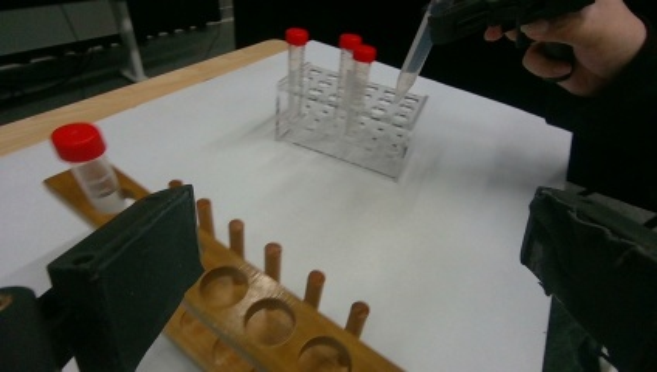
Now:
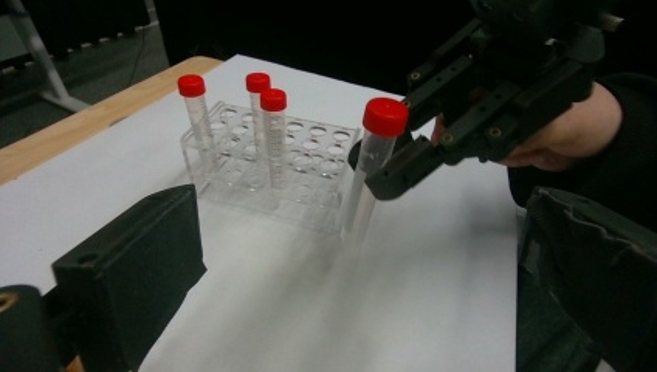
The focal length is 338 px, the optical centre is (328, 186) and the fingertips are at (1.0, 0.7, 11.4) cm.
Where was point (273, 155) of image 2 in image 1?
[354, 104]
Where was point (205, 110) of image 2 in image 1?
[301, 62]
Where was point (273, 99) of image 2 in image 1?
[364, 53]
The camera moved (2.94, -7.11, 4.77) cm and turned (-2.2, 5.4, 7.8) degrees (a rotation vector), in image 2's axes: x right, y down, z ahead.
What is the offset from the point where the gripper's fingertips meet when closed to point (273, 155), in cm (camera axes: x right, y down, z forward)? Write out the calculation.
Match in image 1: (354, 104)
Lens distortion: small
Corrected for the turn = (354, 104) rotated by (2.2, -5.4, -7.8) degrees = (310, 90)
Parallax in y = 90 - 155 = -65 px
Pixels from centre = 90 - 186 = -96 px
Depth = (focal length * move down - pixels from centre * move ahead) / parallax = (338 * (-7.11) - (-96) * 4.77) / (-65) = (-2403.18 - (-457.92)) / (-65) = -1945.26 / (-65) = 29.9 cm
Right of the camera = (x - centre x) * depth / focal length = (273 - 328) * 29.9 / 338 = -4.9 cm
Down from the camera = (y - centre y) * depth / focal length = (155 - 186) * 29.9 / 338 = -2.7 cm
From the fingertips = (right, down, depth) - fingertips = (-4.9, -2.7, 29.9) - (1.0, 0.7, 11.4) = (-5.9, -3.4, 18.5) cm
Would closing now pinch that exact spot? no
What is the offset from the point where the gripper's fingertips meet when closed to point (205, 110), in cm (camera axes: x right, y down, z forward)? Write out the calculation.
Match in image 1: (301, 62)
Lens distortion: small
Corrected for the turn = (301, 62) rotated by (2.2, -5.4, -7.8) degrees = (250, 52)
Parallax in y = 52 - 110 = -58 px
Pixels from centre = 52 - 186 = -134 px
Depth = (focal length * move down - pixels from centre * move ahead) / parallax = (338 * (-7.11) - (-134) * 4.77) / (-58) = (-2403.18 - (-639.18)) / (-58) = -1764 / (-58) = 30.4 cm
Right of the camera = (x - centre x) * depth / focal length = (205 - 328) * 30.4 / 338 = -11.1 cm
Down from the camera = (y - centre y) * depth / focal length = (110 - 186) * 30.4 / 338 = -6.8 cm
From the fingertips = (right, down, depth) - fingertips = (-11.1, -6.8, 30.4) - (1.0, 0.7, 11.4) = (-12.1, -7.5, 19.0) cm
Would closing now pinch that exact spot? no
